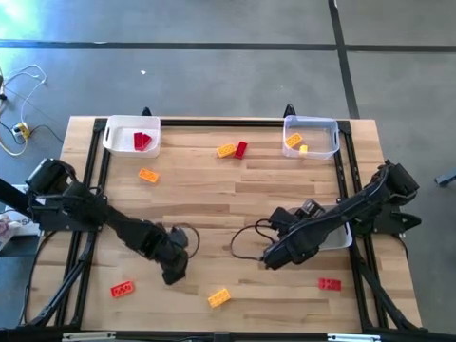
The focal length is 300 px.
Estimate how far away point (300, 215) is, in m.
0.83
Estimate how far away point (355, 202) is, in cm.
63.6
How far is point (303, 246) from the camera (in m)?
0.64
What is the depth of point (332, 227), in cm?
64.0
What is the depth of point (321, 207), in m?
0.81
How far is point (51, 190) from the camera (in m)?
0.68
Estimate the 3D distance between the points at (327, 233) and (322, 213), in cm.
17.7
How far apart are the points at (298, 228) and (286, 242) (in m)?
0.07
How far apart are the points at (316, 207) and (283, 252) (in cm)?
17.7
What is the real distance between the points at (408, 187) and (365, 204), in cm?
11.3
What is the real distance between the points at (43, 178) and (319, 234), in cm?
61.0
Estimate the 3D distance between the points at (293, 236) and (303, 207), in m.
0.18
